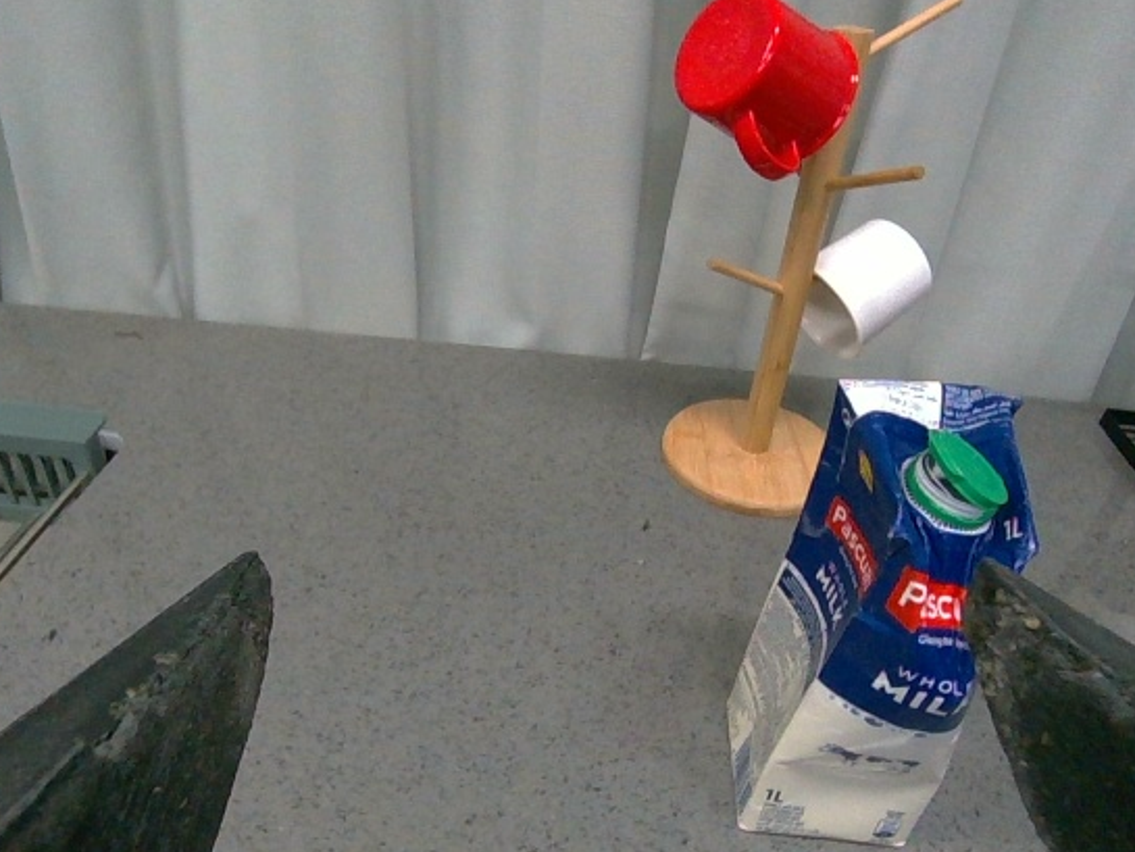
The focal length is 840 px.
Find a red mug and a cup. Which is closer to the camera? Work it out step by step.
Red mug: pixel (773, 78), depth: about 40.5 cm
Cup: pixel (871, 273), depth: about 52.0 cm
Comparison: 40.5 < 52.0
Closer to the camera: red mug
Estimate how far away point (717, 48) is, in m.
0.420
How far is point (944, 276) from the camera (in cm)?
66.8
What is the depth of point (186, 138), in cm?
66.0
